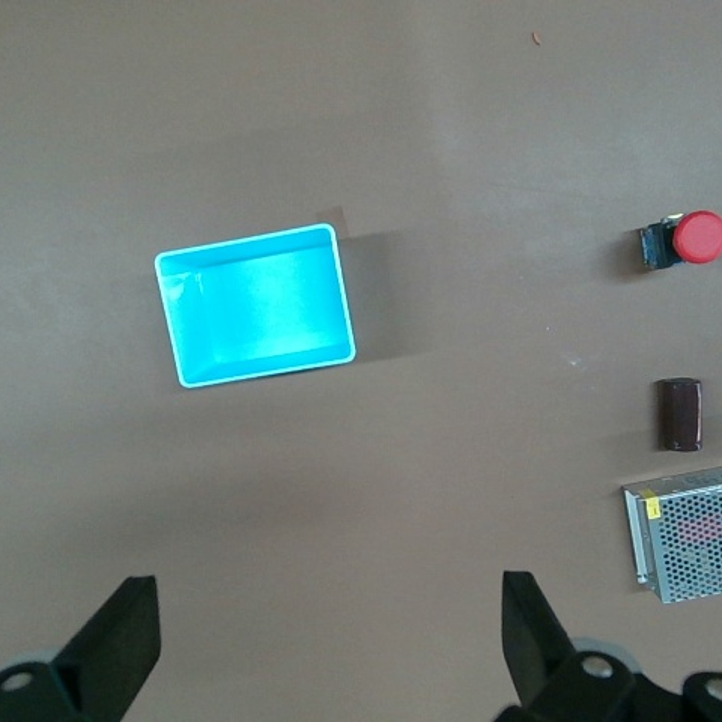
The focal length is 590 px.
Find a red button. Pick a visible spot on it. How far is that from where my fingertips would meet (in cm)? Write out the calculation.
Where the fingertips would meet: at (333, 587), depth: about 16.4 cm
Red button: at (701, 236), depth: about 43.3 cm
Forward = object depth - fingertip depth = 43.3 - 16.4 = 26.9 cm
Right of the fingertips: about 25.8 cm
Down from the fingertips: about -16.0 cm
Distance = sqrt(forward^2 + right^2 + down^2) = sqrt(26.9^2 + 25.8^2 + (-16.0)^2) = 40.6 cm
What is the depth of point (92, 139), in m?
0.51
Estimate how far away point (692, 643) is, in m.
0.55
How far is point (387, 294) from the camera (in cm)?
52.1
